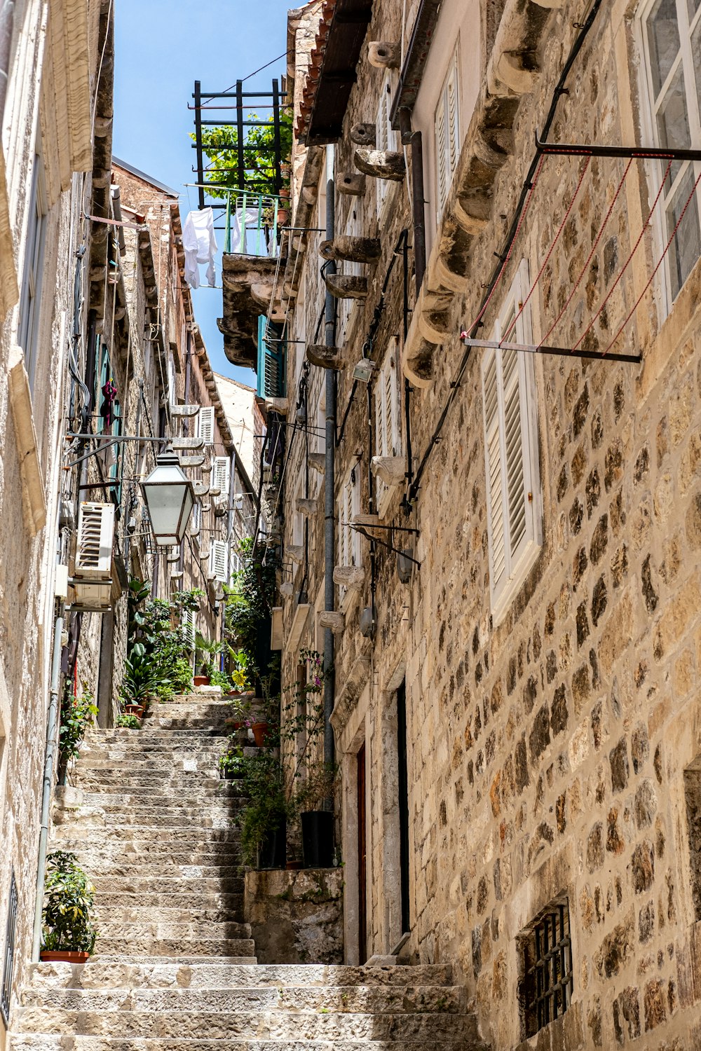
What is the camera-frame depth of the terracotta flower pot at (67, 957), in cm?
1011.7
